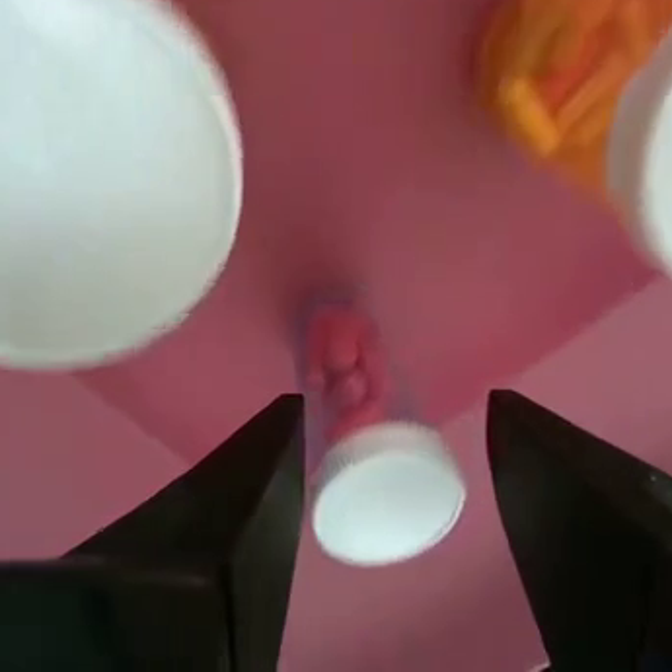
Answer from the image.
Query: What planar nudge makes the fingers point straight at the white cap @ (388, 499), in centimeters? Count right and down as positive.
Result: -0.5, +0.4
